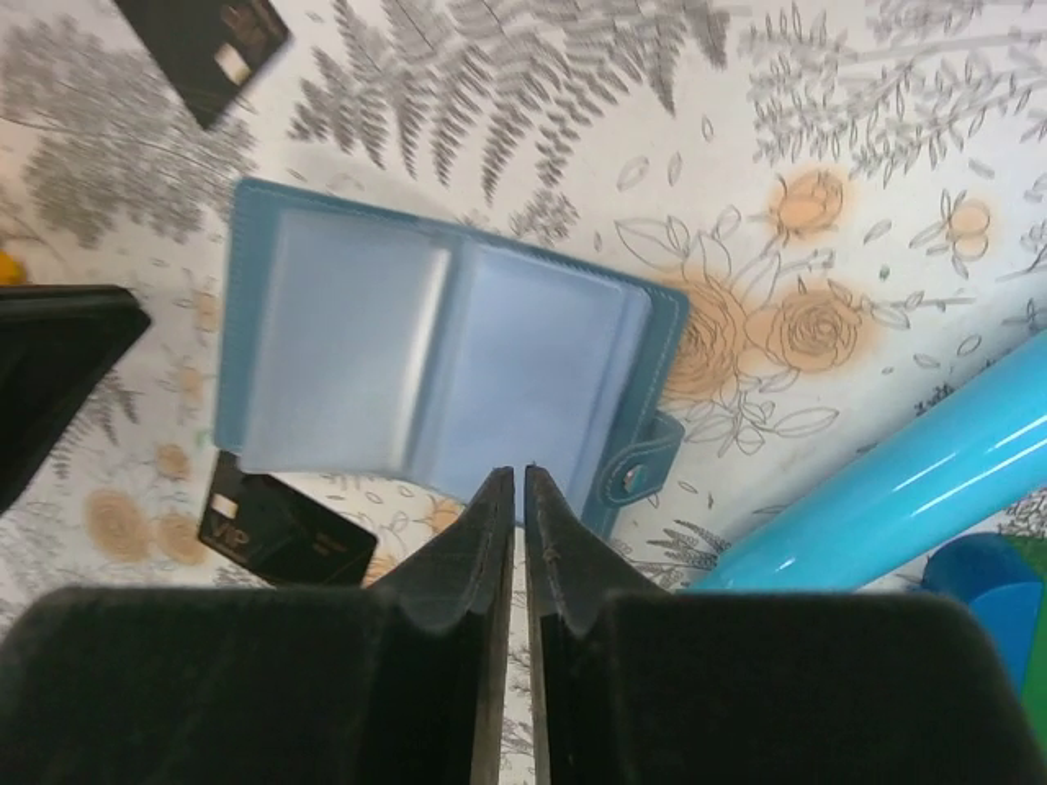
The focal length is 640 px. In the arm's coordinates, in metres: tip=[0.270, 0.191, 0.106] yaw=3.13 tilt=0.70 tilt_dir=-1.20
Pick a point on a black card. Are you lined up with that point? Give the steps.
Black card: pixel (208, 44)
Spot straight below the gripper: (589, 406)
Gap right in the image ≈ -0.150 m
Gap up in the image ≈ 0.128 m
Image right, in the arm's axes = (cos(yaw), sin(yaw)) = (cos(3.13), sin(3.13)) = (-1.000, 0.012)
Image up, in the arm's axes = (-sin(yaw), cos(yaw)) = (-0.012, -1.000)
Move = gap right * image right + gap up * image up = -0.150 * (-1.000, 0.012) + 0.128 * (-0.012, -1.000) = (0.148, -0.130) m
Target = tip + move = (0.270, 0.191) + (0.148, -0.130) = (0.418, 0.061) m
Length of the move = sqrt(0.148^2 + (-0.130)^2) = 0.197 m
Lined up (within 0.02 m)? 0.197 >= 0.02, so no
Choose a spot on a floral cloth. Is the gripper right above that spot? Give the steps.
Floral cloth: pixel (823, 167)
Spot straight below the gripper: (589, 406)
Gap right in the image ≈ 0.069 m
Gap up in the image ≈ 0.079 m
Image right, in the arm's axes = (cos(yaw), sin(yaw)) = (cos(3.13), sin(3.13)) = (-1.000, 0.012)
Image up, in the arm's axes = (-sin(yaw), cos(yaw)) = (-0.012, -1.000)
Move = gap right * image right + gap up * image up = 0.069 * (-1.000, 0.012) + 0.079 * (-0.012, -1.000) = (-0.070, -0.078) m
Target = tip + move = (0.270, 0.191) + (-0.070, -0.078) = (0.200, 0.113) m
Length of the move = sqrt((-0.070)^2 + (-0.078)^2) = 0.105 m
Lined up (within 0.02 m)? 0.105 >= 0.02, so no
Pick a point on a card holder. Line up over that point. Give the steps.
Card holder: pixel (427, 352)
Spot straight below the gripper: (589, 406)
Gap right in the image ≈ -0.061 m
Gap up in the image ≈ 0.015 m
Image right, in the arm's axes = (cos(yaw), sin(yaw)) = (cos(3.13), sin(3.13)) = (-1.000, 0.012)
Image up, in the arm's axes = (-sin(yaw), cos(yaw)) = (-0.012, -1.000)
Move = gap right * image right + gap up * image up = -0.061 * (-1.000, 0.012) + 0.015 * (-0.012, -1.000) = (0.061, -0.016) m
Target = tip + move = (0.270, 0.191) + (0.061, -0.016) = (0.331, 0.175) m
Length of the move = sqrt(0.061^2 + (-0.016)^2) = 0.063 m
Lined up to begin with (within 0.02 m)? 0.063 >= 0.02, so no
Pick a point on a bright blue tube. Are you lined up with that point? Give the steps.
Bright blue tube: pixel (969, 458)
Spot straight below the gripper: (589, 406)
Gap right in the image ≈ 0.110 m
Gap up in the image ≈ -0.002 m
Image right, in the arm's axes = (cos(yaw), sin(yaw)) = (cos(3.13), sin(3.13)) = (-1.000, 0.012)
Image up, in the arm's axes = (-sin(yaw), cos(yaw)) = (-0.012, -1.000)
Move = gap right * image right + gap up * image up = 0.110 * (-1.000, 0.012) + (-0.002) * (-0.012, -1.000) = (-0.110, 0.003) m
Target = tip + move = (0.270, 0.191) + (-0.110, 0.003) = (0.160, 0.194) m
Length of the move = sqrt((-0.110)^2 + 0.003^2) = 0.110 m
Lined up (within 0.02 m)? 0.110 >= 0.02, so no
